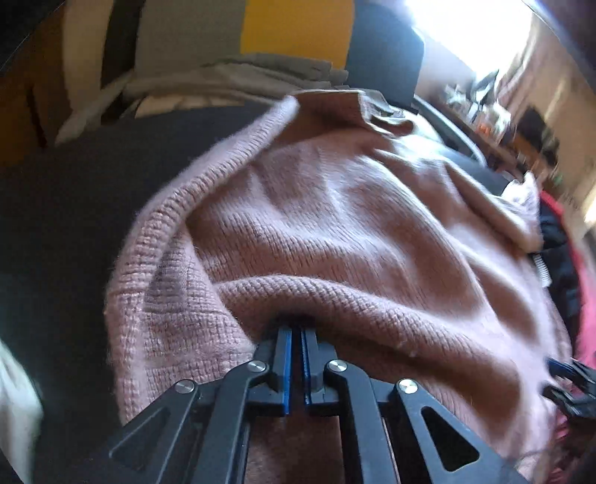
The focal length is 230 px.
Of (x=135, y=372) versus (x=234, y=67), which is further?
(x=234, y=67)

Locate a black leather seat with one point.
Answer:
(67, 194)

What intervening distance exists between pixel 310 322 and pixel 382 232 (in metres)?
0.083

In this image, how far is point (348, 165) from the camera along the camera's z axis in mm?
189

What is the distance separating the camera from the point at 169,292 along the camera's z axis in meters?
0.098

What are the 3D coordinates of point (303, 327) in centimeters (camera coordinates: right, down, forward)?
(0.3, 3.2, 10.2)

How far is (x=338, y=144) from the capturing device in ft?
0.683

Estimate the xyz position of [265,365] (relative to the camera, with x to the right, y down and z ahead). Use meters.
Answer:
(-0.011, 0.038, 0.074)

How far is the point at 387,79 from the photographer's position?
66.7 centimetres

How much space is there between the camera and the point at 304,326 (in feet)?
0.336

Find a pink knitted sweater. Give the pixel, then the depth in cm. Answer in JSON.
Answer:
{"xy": [335, 223], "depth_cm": 14.5}

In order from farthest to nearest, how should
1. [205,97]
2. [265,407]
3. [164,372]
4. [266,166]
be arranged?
[205,97]
[266,166]
[164,372]
[265,407]

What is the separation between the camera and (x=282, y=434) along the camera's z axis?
0.077 meters

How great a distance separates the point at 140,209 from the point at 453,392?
0.852 feet

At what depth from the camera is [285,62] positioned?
525 mm

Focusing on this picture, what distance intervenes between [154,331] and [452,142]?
1019 millimetres

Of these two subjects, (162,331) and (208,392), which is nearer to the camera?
(208,392)

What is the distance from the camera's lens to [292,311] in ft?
0.340

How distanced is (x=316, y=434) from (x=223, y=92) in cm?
66.3
